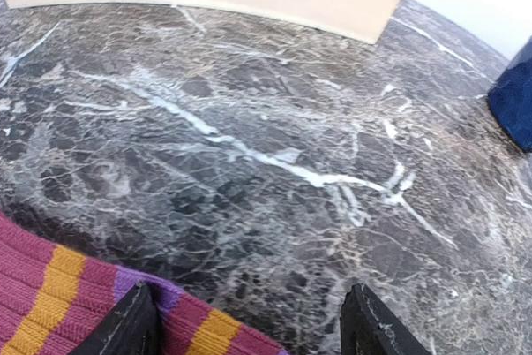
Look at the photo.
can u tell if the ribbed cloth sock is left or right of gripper left
